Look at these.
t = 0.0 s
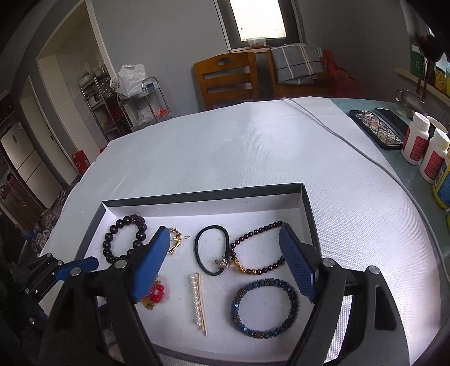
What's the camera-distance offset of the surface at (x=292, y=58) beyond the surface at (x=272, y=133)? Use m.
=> Approximately 0.419 m.
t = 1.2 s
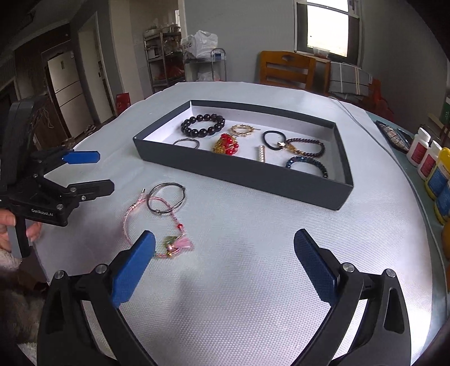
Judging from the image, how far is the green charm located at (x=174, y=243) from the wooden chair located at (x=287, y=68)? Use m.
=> Approximately 1.332 m.
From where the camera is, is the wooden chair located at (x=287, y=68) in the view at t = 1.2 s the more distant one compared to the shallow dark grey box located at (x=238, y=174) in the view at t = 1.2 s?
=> Yep.
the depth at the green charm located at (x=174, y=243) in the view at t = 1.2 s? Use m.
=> Approximately 0.146 m.
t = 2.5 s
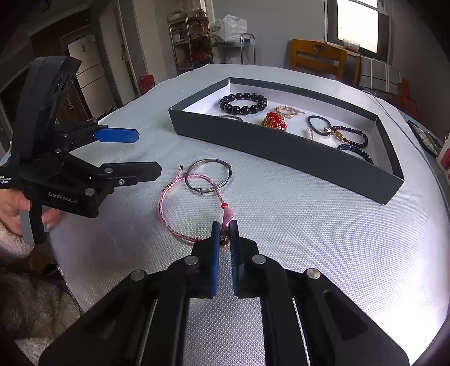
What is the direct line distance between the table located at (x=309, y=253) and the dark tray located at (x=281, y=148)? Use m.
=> Approximately 0.103 m.
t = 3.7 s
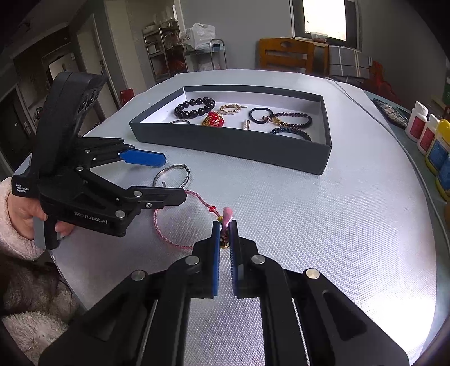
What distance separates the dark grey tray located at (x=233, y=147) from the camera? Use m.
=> Approximately 0.199 m.
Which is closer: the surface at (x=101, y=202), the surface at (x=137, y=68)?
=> The surface at (x=101, y=202).
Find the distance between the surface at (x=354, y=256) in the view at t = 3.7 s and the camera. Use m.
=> Approximately 0.108 m.
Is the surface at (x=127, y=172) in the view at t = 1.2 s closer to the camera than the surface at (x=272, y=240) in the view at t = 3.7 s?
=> Nope.
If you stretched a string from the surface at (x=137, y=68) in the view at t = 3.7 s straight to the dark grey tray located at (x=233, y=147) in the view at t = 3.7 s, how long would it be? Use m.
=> Approximately 2.605 m.
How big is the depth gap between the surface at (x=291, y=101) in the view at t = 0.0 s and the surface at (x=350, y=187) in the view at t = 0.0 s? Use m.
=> Approximately 0.228 m.
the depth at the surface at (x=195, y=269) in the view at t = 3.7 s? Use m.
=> Approximately 0.069 m.
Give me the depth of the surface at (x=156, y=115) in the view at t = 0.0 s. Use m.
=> Approximately 1.059 m.
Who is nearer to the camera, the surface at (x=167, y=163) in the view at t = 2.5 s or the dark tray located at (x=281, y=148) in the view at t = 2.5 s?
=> The dark tray located at (x=281, y=148) in the view at t = 2.5 s.
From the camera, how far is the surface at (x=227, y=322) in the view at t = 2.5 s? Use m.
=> Approximately 0.089 m.
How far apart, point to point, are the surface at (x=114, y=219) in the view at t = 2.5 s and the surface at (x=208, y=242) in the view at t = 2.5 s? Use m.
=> Approximately 0.121 m.
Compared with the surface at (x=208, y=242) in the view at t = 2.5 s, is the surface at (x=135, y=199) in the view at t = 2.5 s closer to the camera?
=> Nope.
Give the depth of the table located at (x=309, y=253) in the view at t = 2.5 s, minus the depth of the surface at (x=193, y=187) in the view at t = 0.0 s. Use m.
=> -0.150 m.
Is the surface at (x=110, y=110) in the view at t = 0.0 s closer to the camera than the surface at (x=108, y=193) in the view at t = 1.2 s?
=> Nope.
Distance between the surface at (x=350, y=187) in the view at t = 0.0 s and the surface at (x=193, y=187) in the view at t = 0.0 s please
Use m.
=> Approximately 0.233 m.
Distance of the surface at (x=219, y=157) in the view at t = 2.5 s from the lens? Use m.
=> Approximately 0.197 m.
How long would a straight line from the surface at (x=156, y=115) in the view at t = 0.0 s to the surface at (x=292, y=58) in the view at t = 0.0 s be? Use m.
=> Approximately 0.947 m.
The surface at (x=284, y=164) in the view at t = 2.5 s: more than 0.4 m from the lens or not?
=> Nope.
